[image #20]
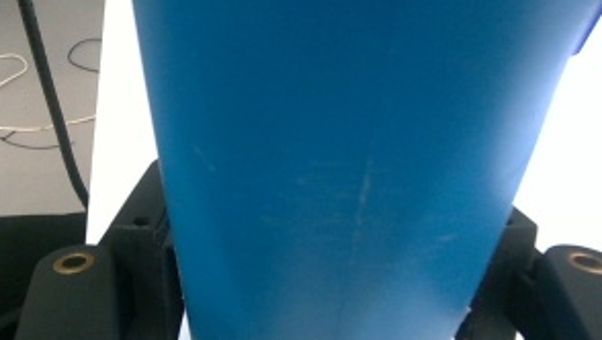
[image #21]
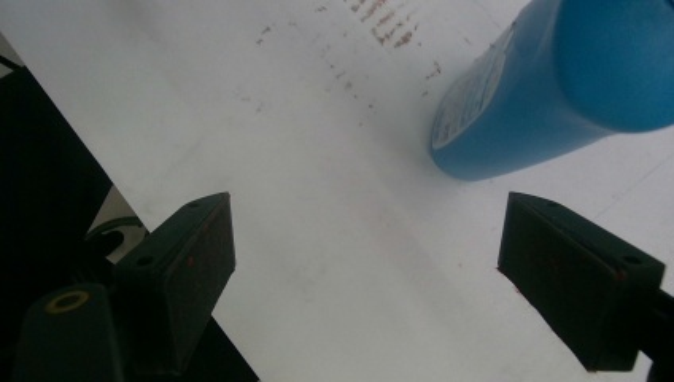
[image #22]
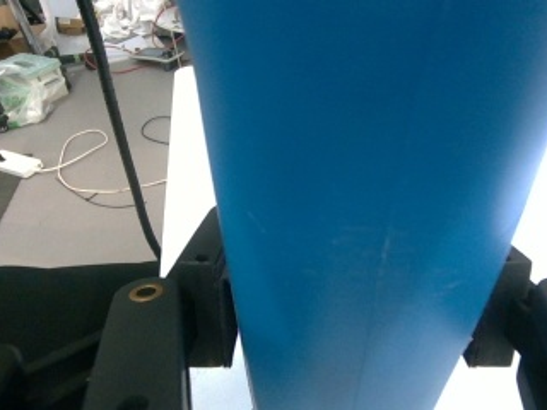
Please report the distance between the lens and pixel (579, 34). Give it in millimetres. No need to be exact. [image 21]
93 mm
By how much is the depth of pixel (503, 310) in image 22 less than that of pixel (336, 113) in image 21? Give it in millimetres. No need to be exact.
183 mm
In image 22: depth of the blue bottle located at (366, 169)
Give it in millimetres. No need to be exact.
46 mm
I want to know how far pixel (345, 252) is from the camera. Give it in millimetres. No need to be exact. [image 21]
250 mm
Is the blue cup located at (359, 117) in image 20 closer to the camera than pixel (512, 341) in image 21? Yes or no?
Yes
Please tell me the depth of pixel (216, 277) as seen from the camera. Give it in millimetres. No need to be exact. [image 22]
78 mm
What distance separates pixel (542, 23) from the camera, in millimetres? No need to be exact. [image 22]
36 mm
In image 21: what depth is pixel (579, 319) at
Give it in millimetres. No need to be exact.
73 mm
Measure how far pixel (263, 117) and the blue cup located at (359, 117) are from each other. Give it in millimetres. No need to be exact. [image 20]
10 mm
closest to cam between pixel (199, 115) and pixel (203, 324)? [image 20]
Pixel (199, 115)
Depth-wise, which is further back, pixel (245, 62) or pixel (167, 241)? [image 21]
Pixel (245, 62)
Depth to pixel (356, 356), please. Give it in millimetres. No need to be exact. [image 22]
69 mm
